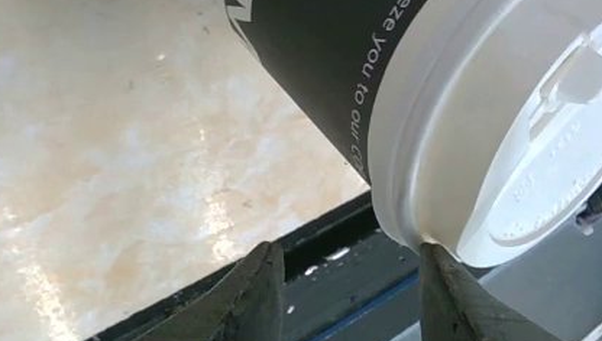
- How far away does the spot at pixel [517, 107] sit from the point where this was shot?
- The camera is 0.112 metres from the spot at pixel [517, 107].
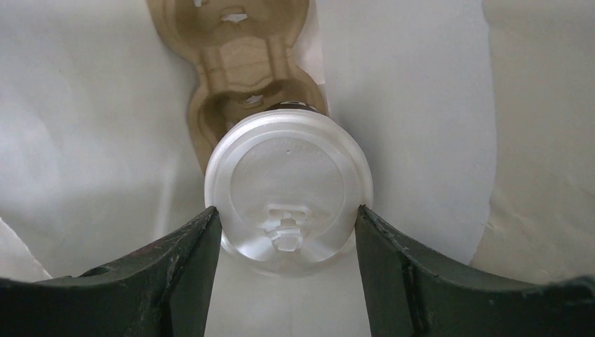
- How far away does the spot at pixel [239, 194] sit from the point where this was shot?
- The camera is 0.147 metres from the spot at pixel [239, 194].
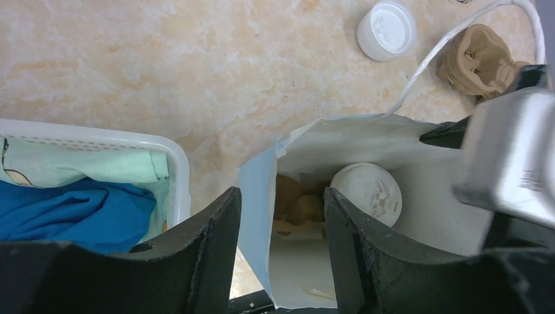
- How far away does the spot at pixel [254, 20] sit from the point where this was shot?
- The camera is 0.458 metres from the spot at pixel [254, 20].
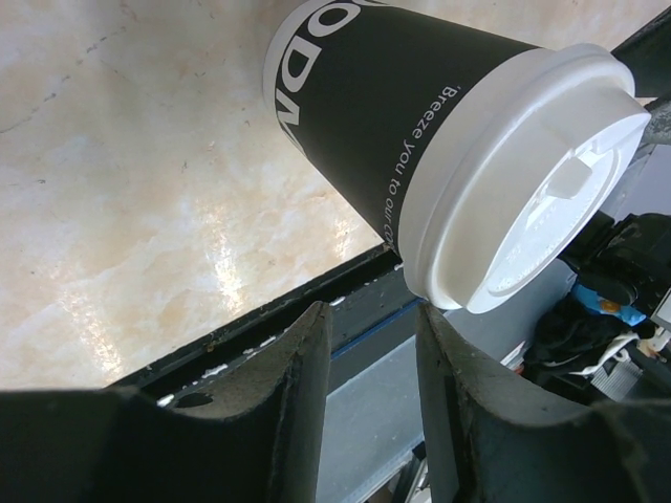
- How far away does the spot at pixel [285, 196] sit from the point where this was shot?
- The camera is 0.232 metres from the spot at pixel [285, 196].
